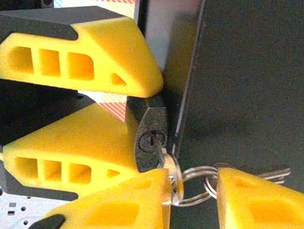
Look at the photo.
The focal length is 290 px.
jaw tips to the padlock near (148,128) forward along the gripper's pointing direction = 0.8 inches
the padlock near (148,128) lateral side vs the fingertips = Left
